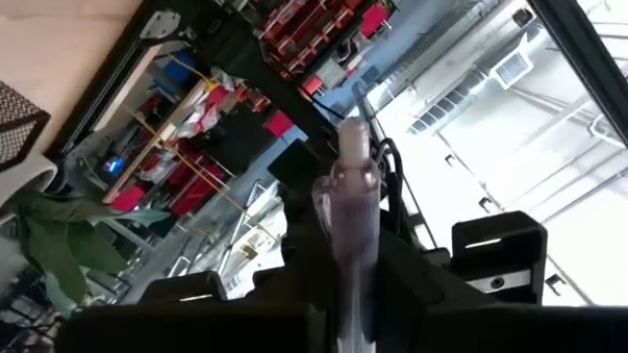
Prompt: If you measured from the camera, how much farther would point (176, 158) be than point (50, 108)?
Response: about 220.3 cm

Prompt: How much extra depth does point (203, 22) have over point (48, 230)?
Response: about 10.0 cm

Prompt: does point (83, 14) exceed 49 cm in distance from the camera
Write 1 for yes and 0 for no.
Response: 0

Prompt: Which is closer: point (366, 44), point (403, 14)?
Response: point (366, 44)

